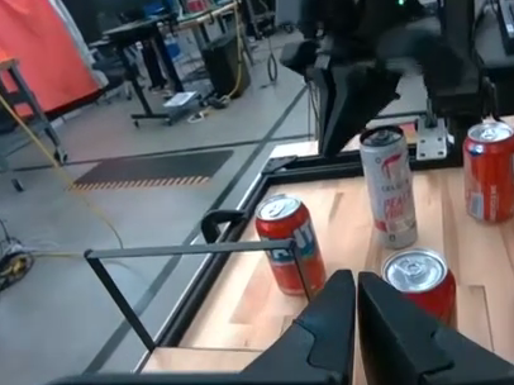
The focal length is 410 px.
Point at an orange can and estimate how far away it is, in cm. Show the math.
Pixel: (493, 142)
Opposite edges: (491, 122), (491, 222)
Size in pixels = 222 - 122 = 100 px
True size ≈ 13.1 cm
Depth = focal length × true size / size in pixels = 410 × 13.1 / 100 = 53.7 cm
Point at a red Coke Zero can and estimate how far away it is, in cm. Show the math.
Pixel: (417, 271)
Opposite edges: (394, 254), (455, 300)
Size in pixels = √((455 - 394)² + (300 - 254)²) = 76 px
True size ≈ 6.2 cm
Depth = focal length × true size / size in pixels = 410 × 6.2 / 76 = 33.4 cm
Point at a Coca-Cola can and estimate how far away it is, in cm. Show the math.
Pixel: (382, 150)
Opposite edges: (368, 191), (412, 183)
Size in pixels = √((412 - 368)² + (191 - 183)²) = 45 px
True size ≈ 5.5 cm
Depth = focal length × true size / size in pixels = 410 × 5.5 / 45 = 50.1 cm
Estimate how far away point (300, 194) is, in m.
0.745
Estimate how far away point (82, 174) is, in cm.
368.4
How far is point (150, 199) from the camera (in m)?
2.941
